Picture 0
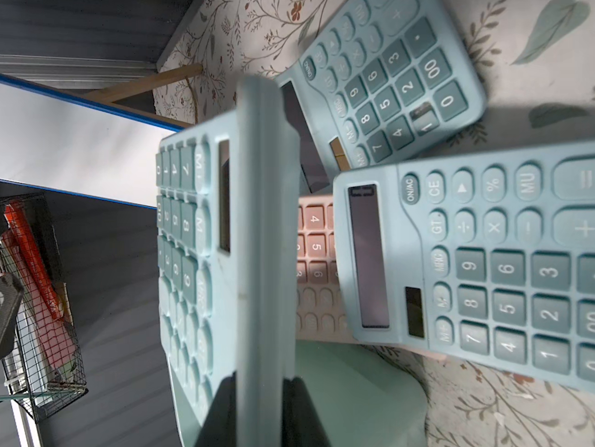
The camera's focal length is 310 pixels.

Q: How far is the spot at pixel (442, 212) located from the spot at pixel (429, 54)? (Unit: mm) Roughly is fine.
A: 93 millimeters
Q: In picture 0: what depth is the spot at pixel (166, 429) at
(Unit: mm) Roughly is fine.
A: 779 millimeters
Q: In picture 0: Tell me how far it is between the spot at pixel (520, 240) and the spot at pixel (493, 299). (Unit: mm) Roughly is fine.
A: 36 millimeters
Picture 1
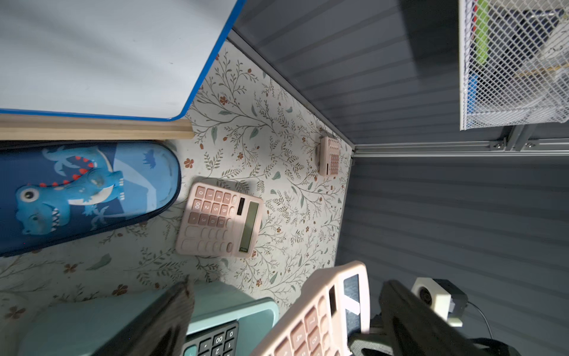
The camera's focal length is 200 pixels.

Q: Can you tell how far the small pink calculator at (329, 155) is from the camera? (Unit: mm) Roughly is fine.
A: 633 millimeters
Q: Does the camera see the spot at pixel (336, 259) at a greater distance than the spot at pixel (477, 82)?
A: yes
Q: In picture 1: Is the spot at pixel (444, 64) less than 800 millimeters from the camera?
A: yes
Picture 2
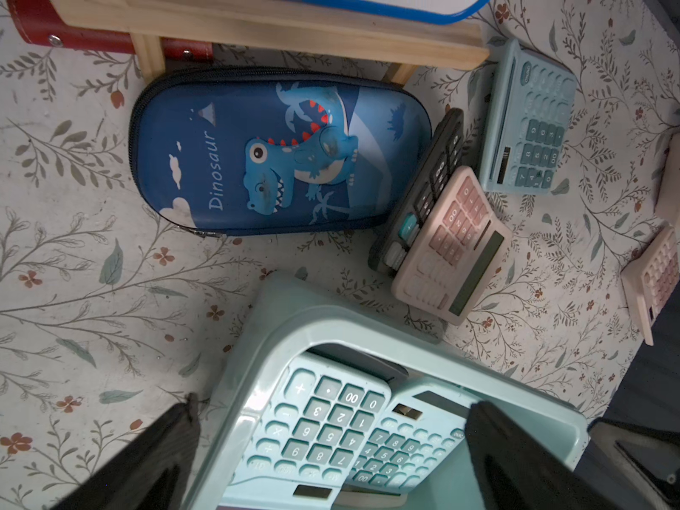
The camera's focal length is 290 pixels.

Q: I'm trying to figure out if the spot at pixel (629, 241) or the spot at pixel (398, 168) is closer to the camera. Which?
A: the spot at pixel (398, 168)
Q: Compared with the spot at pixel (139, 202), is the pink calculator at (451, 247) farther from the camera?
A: yes
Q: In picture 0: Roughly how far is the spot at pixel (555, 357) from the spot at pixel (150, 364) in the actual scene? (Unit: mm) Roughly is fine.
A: 798 millimeters
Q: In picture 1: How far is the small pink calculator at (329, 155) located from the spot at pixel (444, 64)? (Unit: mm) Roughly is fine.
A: 331 millimeters
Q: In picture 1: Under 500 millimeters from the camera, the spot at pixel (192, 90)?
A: yes
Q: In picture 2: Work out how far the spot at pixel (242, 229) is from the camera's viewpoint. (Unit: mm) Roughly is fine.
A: 212 millimeters
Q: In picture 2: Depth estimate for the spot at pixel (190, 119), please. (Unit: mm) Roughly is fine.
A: 182 millimeters
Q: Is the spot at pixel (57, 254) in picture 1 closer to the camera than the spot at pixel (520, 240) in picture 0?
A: no
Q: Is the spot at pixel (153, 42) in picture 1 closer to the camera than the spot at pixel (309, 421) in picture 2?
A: yes
